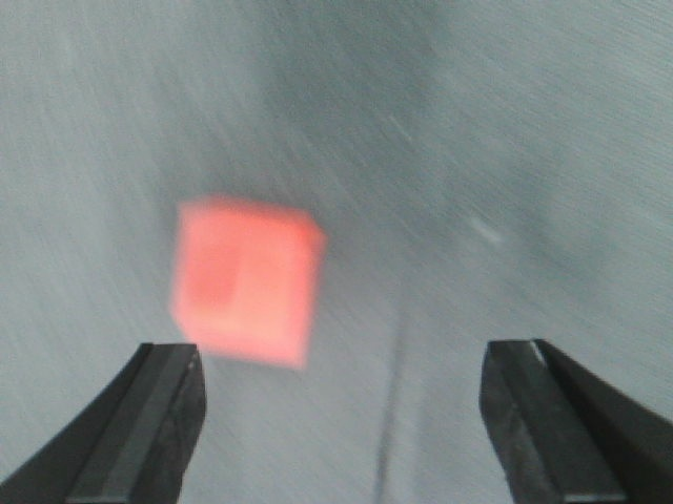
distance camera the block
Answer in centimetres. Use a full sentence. The distance between the camera and the block comes out to 15.5 centimetres.
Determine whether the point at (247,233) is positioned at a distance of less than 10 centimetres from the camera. No
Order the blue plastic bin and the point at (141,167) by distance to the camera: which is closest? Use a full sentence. This photo doesn't show any blue plastic bin.
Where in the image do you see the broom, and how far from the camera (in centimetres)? I don't see a broom.
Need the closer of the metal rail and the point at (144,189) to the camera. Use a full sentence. I don't see any metal rail in this image.
